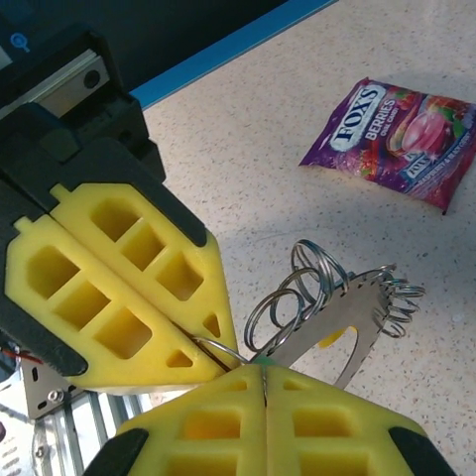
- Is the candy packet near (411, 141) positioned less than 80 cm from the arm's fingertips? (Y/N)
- Y
